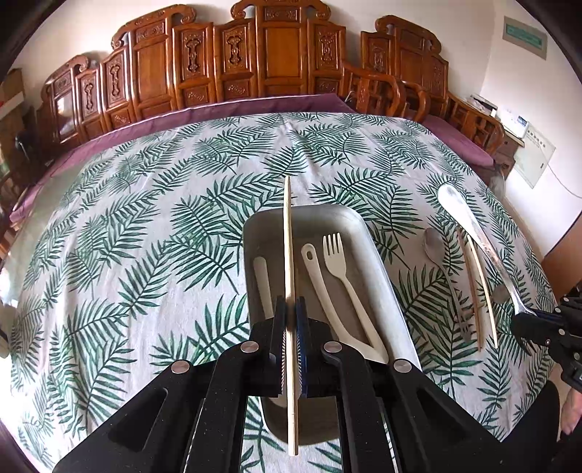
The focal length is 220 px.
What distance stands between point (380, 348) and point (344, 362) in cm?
14.1

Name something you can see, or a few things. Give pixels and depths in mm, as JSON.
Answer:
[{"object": "palm-leaf cloth", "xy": [146, 218], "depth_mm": 284}, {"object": "grey tray", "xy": [309, 215], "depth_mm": 235}, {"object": "cream fork", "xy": [340, 262], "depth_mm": 242}, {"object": "wooden chopstick", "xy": [289, 255], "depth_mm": 148}]

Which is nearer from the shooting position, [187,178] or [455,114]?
[187,178]

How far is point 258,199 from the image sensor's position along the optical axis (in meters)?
0.311

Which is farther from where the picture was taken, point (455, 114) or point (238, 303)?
point (455, 114)

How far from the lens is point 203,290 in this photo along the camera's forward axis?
226mm

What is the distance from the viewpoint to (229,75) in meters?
0.867

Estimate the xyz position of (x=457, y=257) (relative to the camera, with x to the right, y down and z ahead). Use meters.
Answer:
(0.247, 0.015, 0.265)

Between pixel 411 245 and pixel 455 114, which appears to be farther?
pixel 455 114

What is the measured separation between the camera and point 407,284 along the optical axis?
23.8 cm

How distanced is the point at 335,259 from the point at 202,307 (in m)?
0.152

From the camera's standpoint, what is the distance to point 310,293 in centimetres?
22.5

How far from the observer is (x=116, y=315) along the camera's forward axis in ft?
0.643

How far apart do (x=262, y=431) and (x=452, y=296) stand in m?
0.264

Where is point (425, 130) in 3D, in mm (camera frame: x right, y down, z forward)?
(443, -385, 566)

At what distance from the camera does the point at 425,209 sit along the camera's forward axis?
12.70 inches

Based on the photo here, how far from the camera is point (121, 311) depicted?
0.654 ft

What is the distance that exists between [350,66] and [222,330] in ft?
4.060
